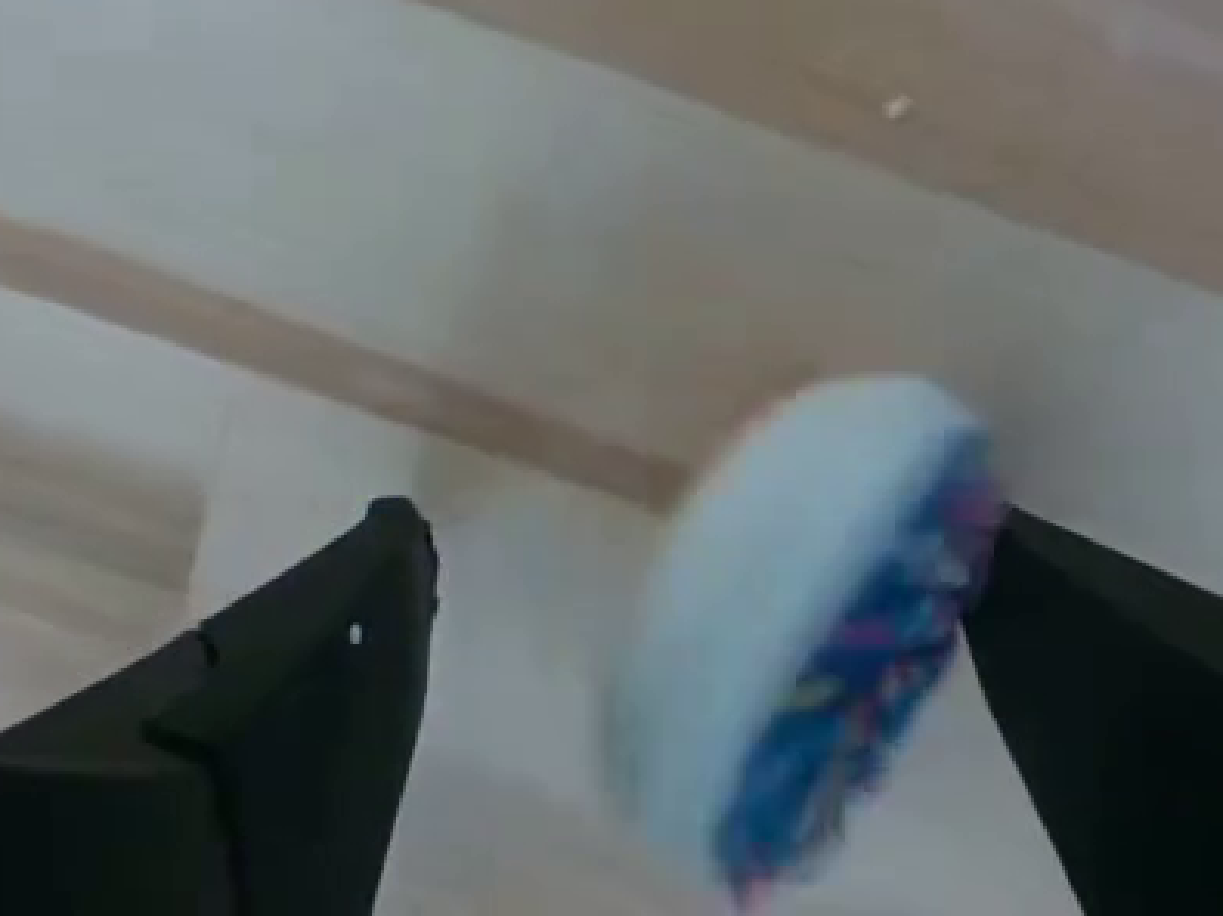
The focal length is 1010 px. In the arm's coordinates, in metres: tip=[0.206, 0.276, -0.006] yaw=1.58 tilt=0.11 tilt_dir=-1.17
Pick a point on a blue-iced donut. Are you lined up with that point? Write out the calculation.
Blue-iced donut: pixel (812, 623)
Where the gripper would land: (697, 539)
Error right in the picture ≈ 0.011 m
Error up in the picture ≈ 0.001 m
Picture right, in the arm's axes = (cos(yaw), sin(yaw)) = (cos(1.58), sin(1.58)) = (-0.009, 1.000)
Picture up, in the arm's axes = (-sin(yaw), cos(yaw)) = (-1.000, -0.009)
Move = error right × picture right + error up × picture up = 0.011 × (-0.009, 1.000) + 0.001 × (-1.000, -0.009) = (-0.001, 0.011) m
Target = tip + move = (0.206, 0.276) + (-0.001, 0.011) = (0.205, 0.287) m
Distance to move = √((-0.001)² + 0.011²) = 0.011 m
Lined up (within 0.02 m)? 0.011 < 0.02, so yes
